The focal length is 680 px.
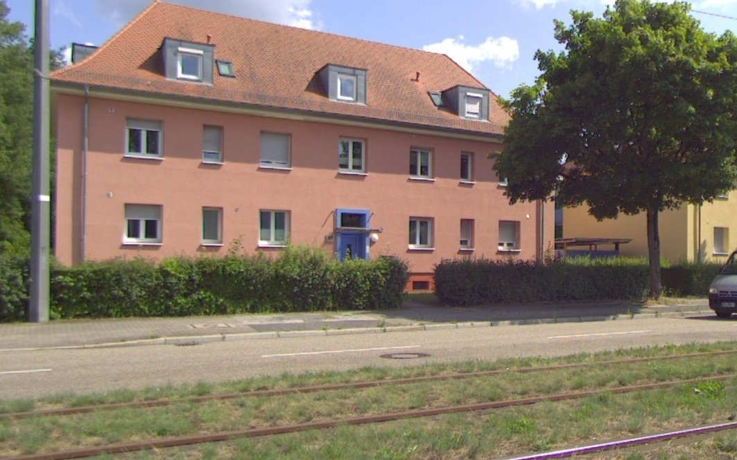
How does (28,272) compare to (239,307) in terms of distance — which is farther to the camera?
(239,307)

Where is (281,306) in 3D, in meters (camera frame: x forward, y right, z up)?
(19.57, -2.37, -2.05)

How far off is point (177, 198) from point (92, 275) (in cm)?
754

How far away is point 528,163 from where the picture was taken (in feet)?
71.9

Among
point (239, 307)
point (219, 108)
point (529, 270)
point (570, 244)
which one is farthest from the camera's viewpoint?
point (570, 244)

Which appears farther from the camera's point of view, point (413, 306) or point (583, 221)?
point (583, 221)

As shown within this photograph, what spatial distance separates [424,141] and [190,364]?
21.1 meters

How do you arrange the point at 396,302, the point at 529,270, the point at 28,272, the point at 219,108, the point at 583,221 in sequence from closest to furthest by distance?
1. the point at 28,272
2. the point at 396,302
3. the point at 529,270
4. the point at 219,108
5. the point at 583,221

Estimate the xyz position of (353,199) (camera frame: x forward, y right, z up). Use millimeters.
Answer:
(27868, -512, 1176)

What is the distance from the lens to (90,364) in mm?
10371

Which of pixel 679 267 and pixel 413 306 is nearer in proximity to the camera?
pixel 413 306

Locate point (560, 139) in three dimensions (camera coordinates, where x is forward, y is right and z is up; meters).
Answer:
(21.17, 6.11, 2.79)

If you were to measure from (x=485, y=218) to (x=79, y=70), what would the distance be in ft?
54.1

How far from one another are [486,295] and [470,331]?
8.86 meters

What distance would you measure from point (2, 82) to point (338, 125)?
3563 centimetres

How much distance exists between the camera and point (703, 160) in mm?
19977

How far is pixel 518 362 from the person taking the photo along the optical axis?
7.80m

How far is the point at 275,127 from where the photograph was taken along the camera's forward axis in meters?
27.0

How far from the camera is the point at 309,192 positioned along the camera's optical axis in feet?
89.2

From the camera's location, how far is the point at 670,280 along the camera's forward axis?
27351mm

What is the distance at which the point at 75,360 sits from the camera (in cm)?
1052

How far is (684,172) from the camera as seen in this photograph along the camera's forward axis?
20.9 metres

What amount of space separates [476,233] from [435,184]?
2892mm
